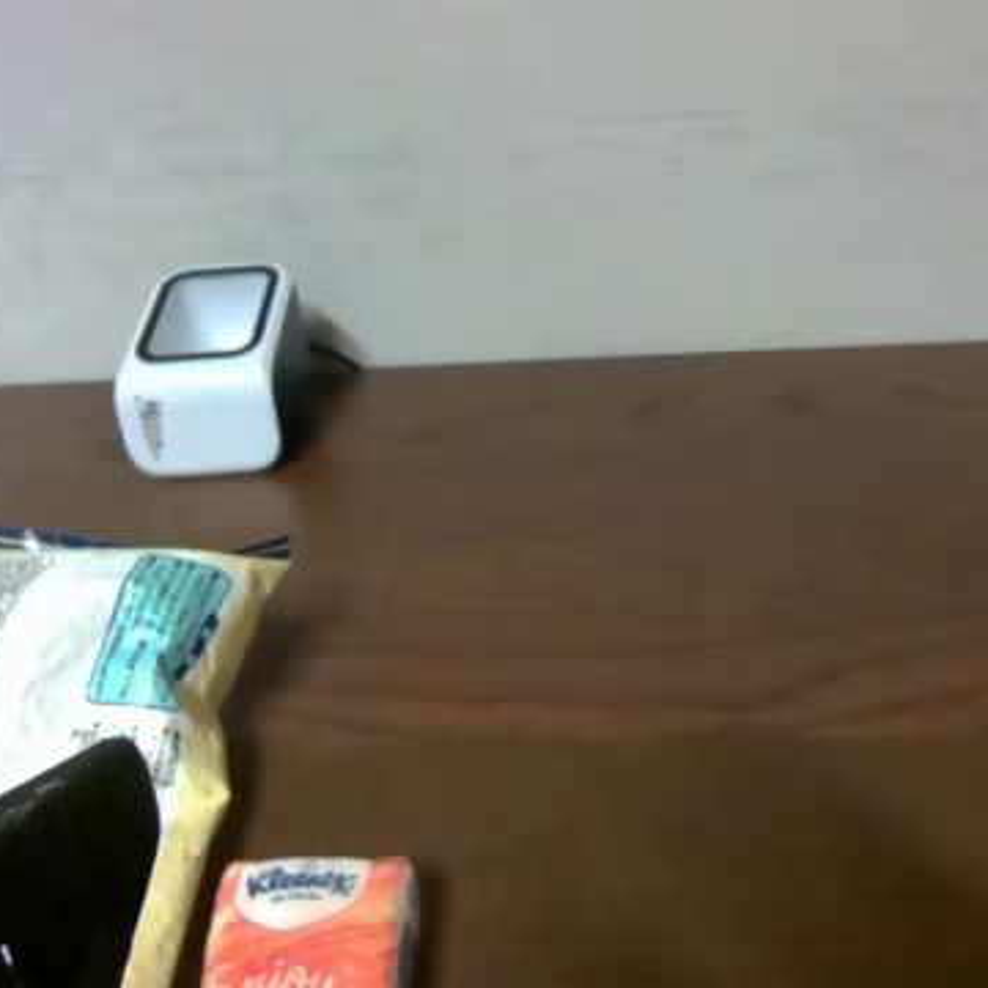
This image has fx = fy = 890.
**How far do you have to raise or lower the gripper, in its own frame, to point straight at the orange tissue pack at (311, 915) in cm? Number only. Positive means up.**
-12.3

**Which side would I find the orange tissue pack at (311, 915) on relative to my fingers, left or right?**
left

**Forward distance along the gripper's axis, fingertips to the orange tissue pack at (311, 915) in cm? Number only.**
8.9

